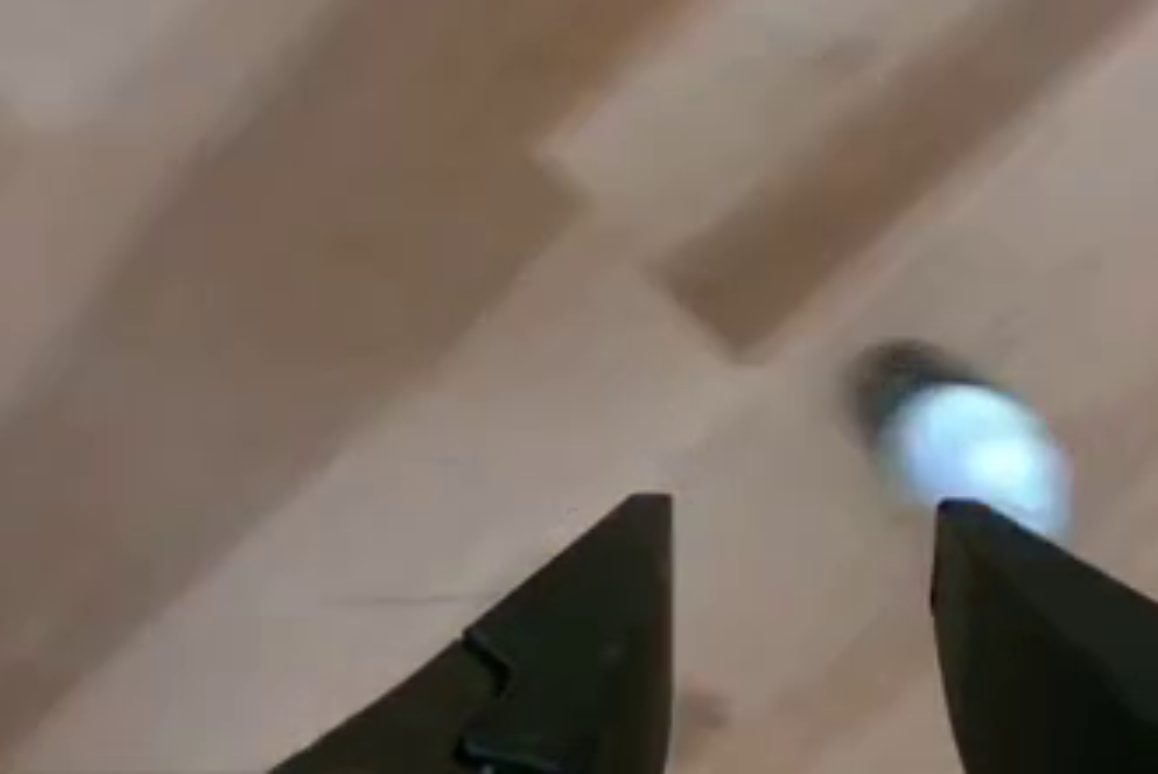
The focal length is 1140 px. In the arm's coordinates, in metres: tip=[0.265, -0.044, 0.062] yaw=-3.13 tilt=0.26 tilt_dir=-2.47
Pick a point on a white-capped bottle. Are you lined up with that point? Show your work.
White-capped bottle: at (960, 443)
Where the gripper would land: (705, 414)
Offset right in the image ~ 0.026 m
Offset up in the image ~ 0.003 m
Image right, in the arm's axes = (cos(yaw), sin(yaw)) = (cos(-3.13), sin(-3.13)) = (-1.000, -0.012)
Image up, in the arm's axes = (-sin(yaw), cos(yaw)) = (0.012, -1.000)
Move = offset right * image right + offset up * image up = 0.026 * (-1.000, -0.012) + 0.003 * (0.012, -1.000) = (-0.026, -0.003) m
Target = tip + move = (0.265, -0.044) + (-0.026, -0.003) = (0.239, -0.047) m
Length of the move = sqrt((-0.026)**2 + (-0.003)**2) = 0.026 m
Lined up (within 0.02 m)? 0.026 >= 0.02, so no
